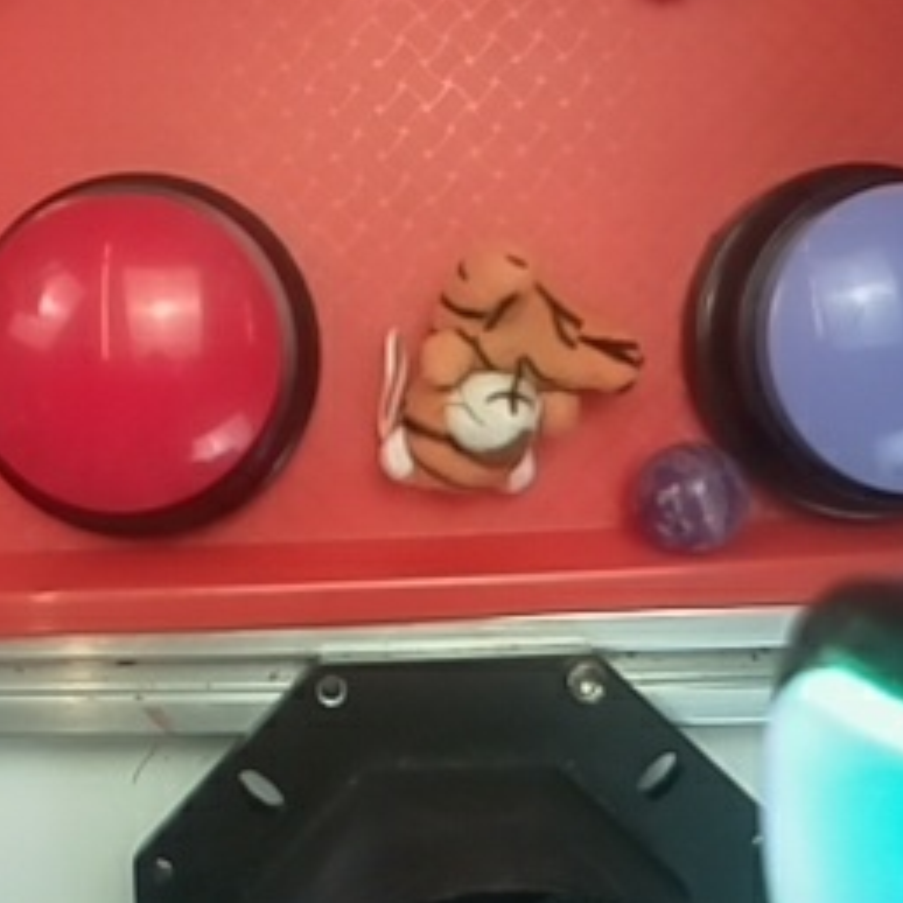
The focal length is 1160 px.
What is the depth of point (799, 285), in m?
0.257
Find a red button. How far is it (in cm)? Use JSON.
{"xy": [134, 348], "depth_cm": 24.5}
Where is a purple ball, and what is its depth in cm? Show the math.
Pixel: (684, 502)
Edge pixels: (639, 524), (736, 476)
Span in the image = sqrt((736 - 639)^2 + (524 - 476)^2) = 108 px
Physical span: about 2.5 cm
Distance from the camera = focal length * physical span / span in the image = 1160 * 2.5 / 108 = 26.9 cm
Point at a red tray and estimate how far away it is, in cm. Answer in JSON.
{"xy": [344, 22], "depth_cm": 28.2}
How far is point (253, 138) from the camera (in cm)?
28.1
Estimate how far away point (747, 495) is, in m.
0.278
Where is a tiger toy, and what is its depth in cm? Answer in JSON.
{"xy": [495, 376], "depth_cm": 25.5}
